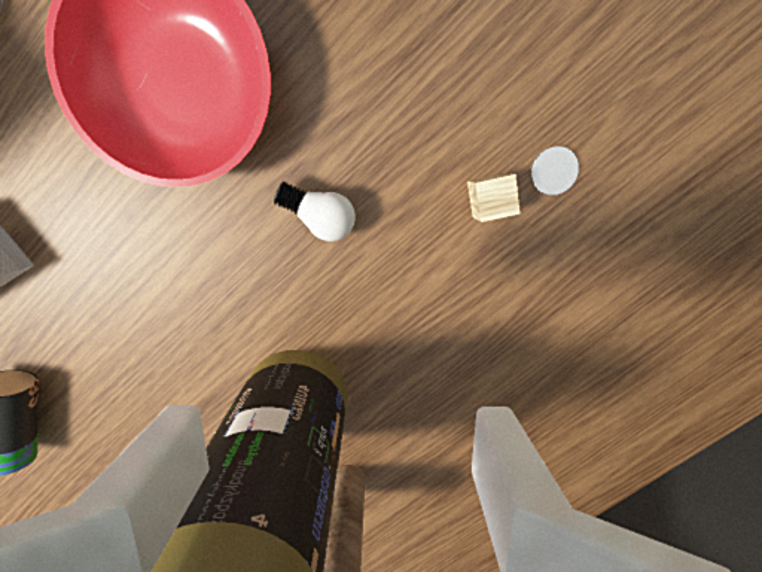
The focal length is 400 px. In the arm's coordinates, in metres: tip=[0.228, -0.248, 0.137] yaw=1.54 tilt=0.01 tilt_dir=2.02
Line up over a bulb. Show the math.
Bulb: at (319, 210)
Where the gripper would land: (361, 287)
Offset right in the image ≈ -0.017 m
Offset up in the image ≈ 0.042 m
Image right, in the arm's axes = (cos(yaw), sin(yaw)) = (cos(1.54), sin(1.54)) = (0.031, 1.000)
Image up, in the arm's axes = (-sin(yaw), cos(yaw)) = (-1.000, 0.031)
Move = offset right × image right + offset up × image up = -0.017 × (0.031, 1.000) + 0.042 × (-1.000, 0.031) = (-0.043, -0.016) m
Target = tip + move = (0.228, -0.248) + (-0.043, -0.016) = (0.185, -0.264) m
Distance to move = √((-0.043)² + (-0.016)²) = 0.046 m
Lined up before the move (within 0.02 m)? 0.046 ≥ 0.02, so no
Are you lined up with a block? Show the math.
Block: at (493, 197)
Where the gripper would land: (361, 287)
Offset right in the image ≈ 0.060 m
Offset up in the image ≈ 0.048 m
Image right, in the arm's axes = (cos(yaw), sin(yaw)) = (cos(1.54), sin(1.54)) = (0.031, 1.000)
Image up, in the arm's axes = (-sin(yaw), cos(yaw)) = (-1.000, 0.031)
Move = offset right × image right + offset up × image up = 0.060 × (0.031, 1.000) + 0.048 × (-1.000, 0.031) = (-0.046, 0.061) m
Target = tip + move = (0.228, -0.248) + (-0.046, 0.061) = (0.182, -0.187) m
Distance to move = √((-0.046)² + 0.061²) = 0.076 m
Lined up (within 0.02 m)? 0.076 ≥ 0.02, so no
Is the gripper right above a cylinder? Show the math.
Cylinder: at (347, 522)
Where the gripper would land: (361, 287)
Offset right in the image ≈ -0.007 m
Offset up in the image ≈ -0.112 m
Image right, in the arm's axes = (cos(yaw), sin(yaw)) = (cos(1.54), sin(1.54)) = (0.031, 1.000)
Image up, in the arm's axes = (-sin(yaw), cos(yaw)) = (-1.000, 0.031)
Move = offset right × image right + offset up × image up = -0.007 × (0.031, 1.000) + (-0.112) × (-1.000, 0.031) = (0.112, -0.010) m
Target = tip + move = (0.228, -0.248) + (0.112, -0.010) = (0.340, -0.258) m
Distance to move = √(0.112² + (-0.010)²) = 0.112 m
Lined up (within 0.02 m)? 0.112 ≥ 0.02, so no
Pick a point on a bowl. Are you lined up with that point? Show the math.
Bowl: at (161, 84)
Where the gripper would land: (361, 287)
Offset right in the image ≈ -0.086 m
Offset up in the image ≈ 0.095 m
Image right, in the arm's axes = (cos(yaw), sin(yaw)) = (cos(1.54), sin(1.54)) = (0.031, 1.000)
Image up, in the arm's axes = (-sin(yaw), cos(yaw)) = (-1.000, 0.031)
Move = offset right × image right + offset up × image up = -0.086 × (0.031, 1.000) + 0.095 × (-1.000, 0.031) = (-0.098, -0.083) m
Target = tip + move = (0.228, -0.248) + (-0.098, -0.083) = (0.130, -0.331) m
Distance to move = √((-0.098)² + (-0.083)²) = 0.128 m
Lined up (within 0.02 m)? 0.128 ≥ 0.02, so no
